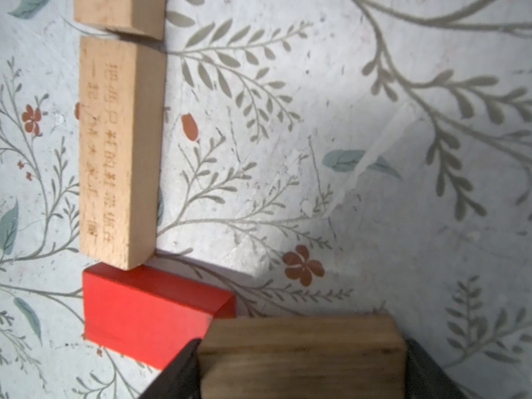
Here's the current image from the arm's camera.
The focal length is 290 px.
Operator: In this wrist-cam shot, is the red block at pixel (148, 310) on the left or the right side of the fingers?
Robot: Left
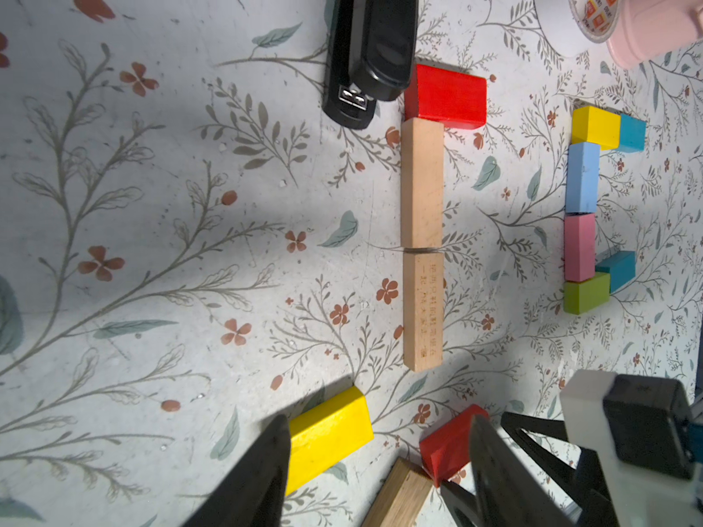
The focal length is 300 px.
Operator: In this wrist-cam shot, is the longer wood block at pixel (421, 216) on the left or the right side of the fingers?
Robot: Right
